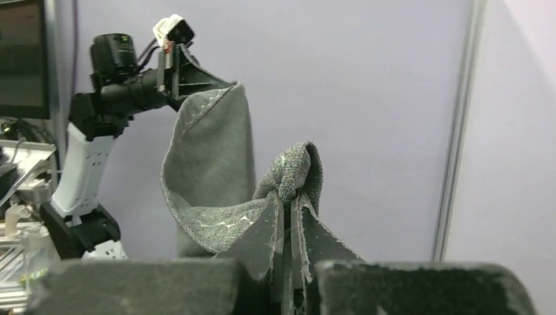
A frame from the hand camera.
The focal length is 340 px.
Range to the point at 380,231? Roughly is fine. The distance between the lens and the point at 380,231 is 100 cm.
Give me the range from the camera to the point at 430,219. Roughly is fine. The point at 430,219 lies at roughly 103 cm from the camera.
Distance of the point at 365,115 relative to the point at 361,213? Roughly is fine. The distance separating the point at 361,213 and the point at 365,115 is roughly 28 cm.
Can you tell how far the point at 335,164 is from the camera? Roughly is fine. The point at 335,164 appears at a camera distance of 93 cm.
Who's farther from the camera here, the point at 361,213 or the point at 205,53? Comparing the point at 361,213 with the point at 205,53, the object at greater depth is the point at 361,213.
